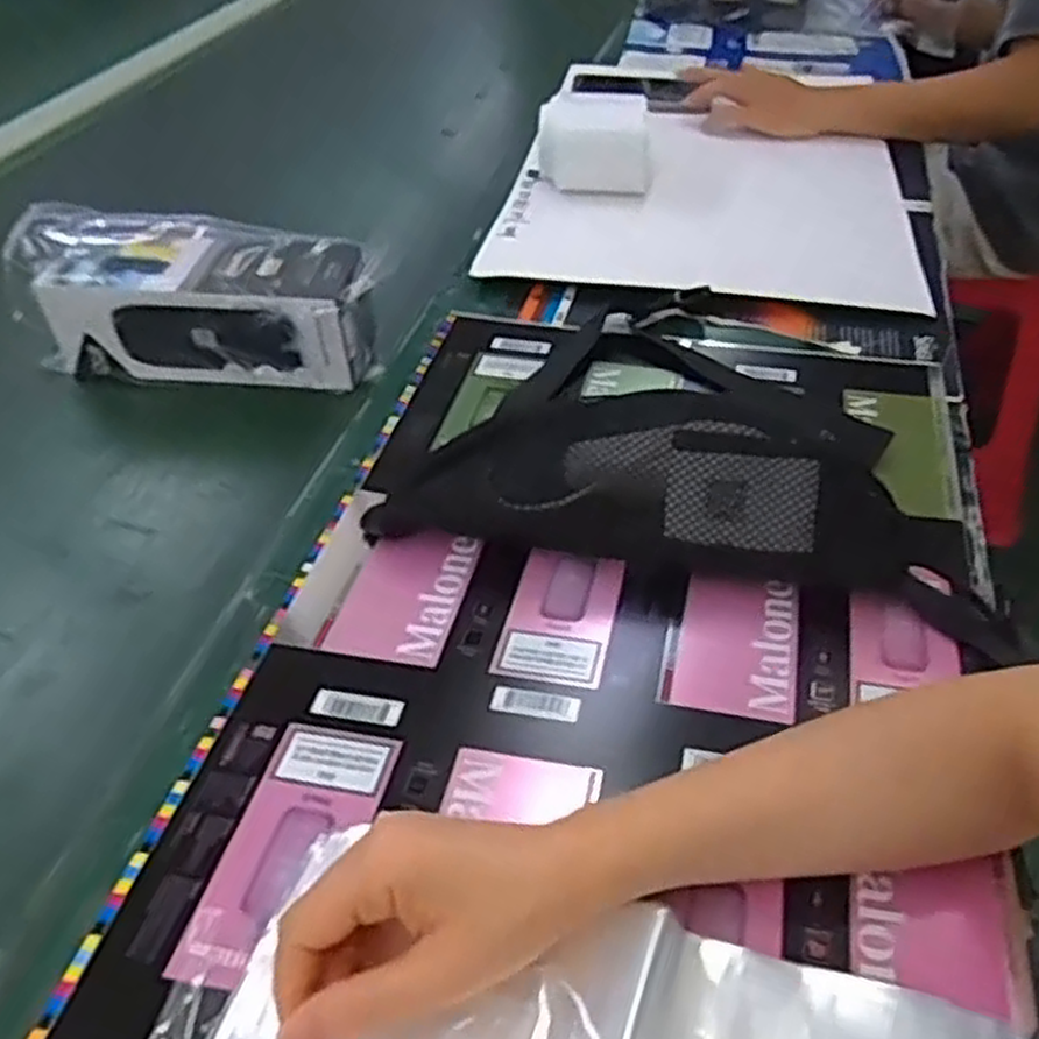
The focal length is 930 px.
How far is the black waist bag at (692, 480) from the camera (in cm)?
57.6
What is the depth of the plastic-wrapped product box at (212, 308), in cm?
63.3
